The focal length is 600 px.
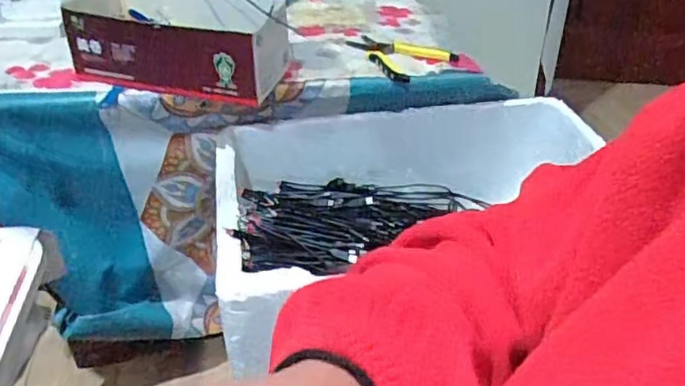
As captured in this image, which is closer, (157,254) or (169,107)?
(169,107)

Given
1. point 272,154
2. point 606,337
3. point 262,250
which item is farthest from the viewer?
point 272,154

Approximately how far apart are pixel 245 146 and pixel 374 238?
28.9cm

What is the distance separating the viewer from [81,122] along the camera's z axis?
30.31 inches

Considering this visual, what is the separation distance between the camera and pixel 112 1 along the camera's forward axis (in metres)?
0.807

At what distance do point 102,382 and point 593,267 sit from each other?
1001 mm

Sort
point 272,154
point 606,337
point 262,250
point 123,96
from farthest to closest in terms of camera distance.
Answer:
point 272,154
point 123,96
point 262,250
point 606,337

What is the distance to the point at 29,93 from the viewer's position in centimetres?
75.0

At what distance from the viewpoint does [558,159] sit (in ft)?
3.004

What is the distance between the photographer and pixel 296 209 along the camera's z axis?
26.98 inches

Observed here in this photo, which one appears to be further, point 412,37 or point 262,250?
point 412,37

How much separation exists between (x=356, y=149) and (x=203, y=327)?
0.393 meters

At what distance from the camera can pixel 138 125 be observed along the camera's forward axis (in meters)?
0.796

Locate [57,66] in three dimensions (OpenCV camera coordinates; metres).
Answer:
(-0.375, -0.167, 0.821)

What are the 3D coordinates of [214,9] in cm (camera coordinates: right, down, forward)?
(-16.9, -24.3, 80.8)

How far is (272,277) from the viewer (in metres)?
0.612

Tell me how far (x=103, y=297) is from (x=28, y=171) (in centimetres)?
23.3

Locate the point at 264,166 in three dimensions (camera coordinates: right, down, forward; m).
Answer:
(-0.112, -0.039, 0.886)

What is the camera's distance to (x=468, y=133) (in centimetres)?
90.4

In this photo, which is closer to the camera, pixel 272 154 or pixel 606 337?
pixel 606 337

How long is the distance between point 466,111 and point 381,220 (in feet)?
0.938

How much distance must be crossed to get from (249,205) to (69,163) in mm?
280

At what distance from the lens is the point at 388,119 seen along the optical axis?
873 millimetres
